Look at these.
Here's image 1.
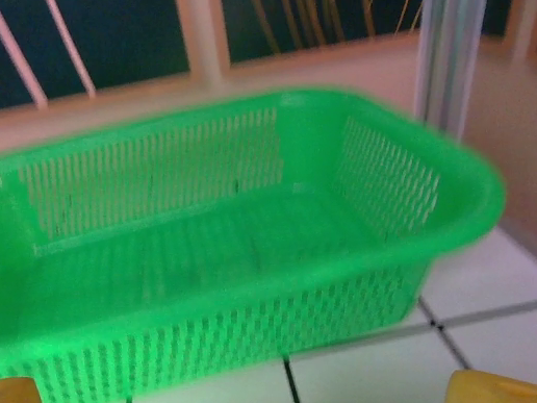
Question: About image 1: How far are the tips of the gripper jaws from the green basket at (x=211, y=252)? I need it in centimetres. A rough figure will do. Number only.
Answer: 26

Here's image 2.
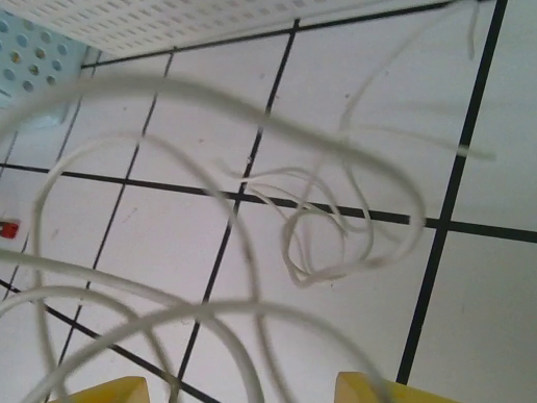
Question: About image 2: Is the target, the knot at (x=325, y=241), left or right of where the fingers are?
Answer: right

